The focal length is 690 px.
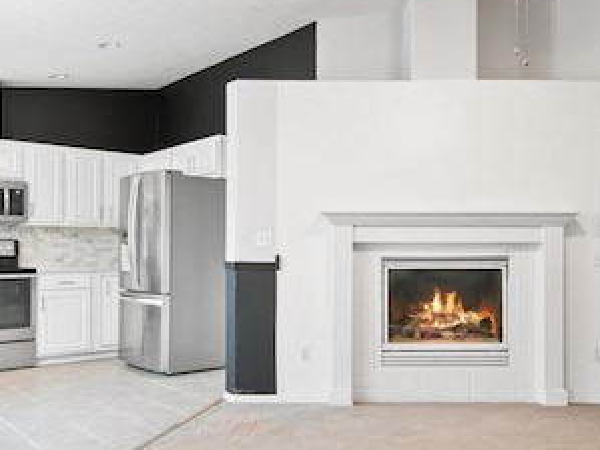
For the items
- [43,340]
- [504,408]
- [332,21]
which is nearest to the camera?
[504,408]

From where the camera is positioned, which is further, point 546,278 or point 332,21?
point 332,21

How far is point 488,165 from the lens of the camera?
4.57m

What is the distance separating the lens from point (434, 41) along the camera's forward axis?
4.75 m

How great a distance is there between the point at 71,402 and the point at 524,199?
339 cm

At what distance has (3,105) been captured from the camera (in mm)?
7050

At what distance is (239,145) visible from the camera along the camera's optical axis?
4.80 m

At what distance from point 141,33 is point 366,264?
2.69 metres

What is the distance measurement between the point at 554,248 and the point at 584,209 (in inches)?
14.0

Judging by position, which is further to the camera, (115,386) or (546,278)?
(115,386)

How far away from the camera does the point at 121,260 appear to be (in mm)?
6301

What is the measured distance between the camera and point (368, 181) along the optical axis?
15.3 ft

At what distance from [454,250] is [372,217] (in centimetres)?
60

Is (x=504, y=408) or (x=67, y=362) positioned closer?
(x=504, y=408)

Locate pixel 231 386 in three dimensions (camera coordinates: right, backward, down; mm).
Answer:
(-458, -4761, 1100)

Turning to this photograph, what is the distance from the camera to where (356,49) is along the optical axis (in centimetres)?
529

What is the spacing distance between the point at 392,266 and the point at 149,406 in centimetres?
188

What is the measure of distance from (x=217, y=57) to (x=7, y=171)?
7.29ft

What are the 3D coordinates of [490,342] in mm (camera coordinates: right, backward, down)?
(1294, -4604, 792)

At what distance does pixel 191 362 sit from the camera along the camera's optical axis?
586cm

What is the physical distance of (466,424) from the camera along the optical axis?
3.97 m

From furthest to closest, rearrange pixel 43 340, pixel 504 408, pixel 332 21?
pixel 43 340 > pixel 332 21 > pixel 504 408

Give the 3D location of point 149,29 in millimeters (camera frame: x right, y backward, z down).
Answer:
(-1191, -5505, -1562)
